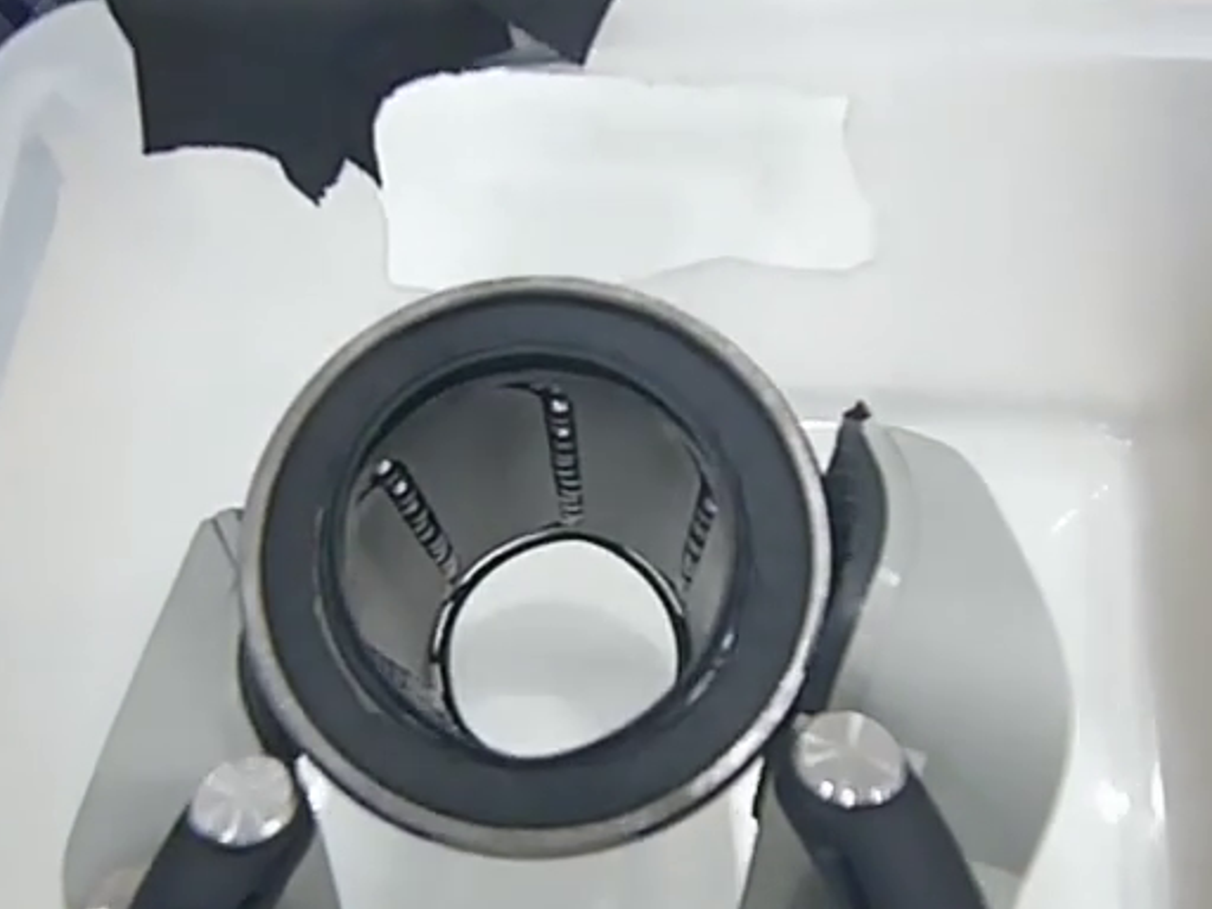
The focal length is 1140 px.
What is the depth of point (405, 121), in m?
0.154
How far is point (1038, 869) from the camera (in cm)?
19.6
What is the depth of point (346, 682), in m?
0.100
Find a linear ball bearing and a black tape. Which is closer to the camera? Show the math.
Linear ball bearing: pixel (536, 337), depth: about 11.1 cm
Black tape: pixel (344, 57), depth: about 14.5 cm
Depths: 11.1 < 14.5
Closer to the camera: linear ball bearing
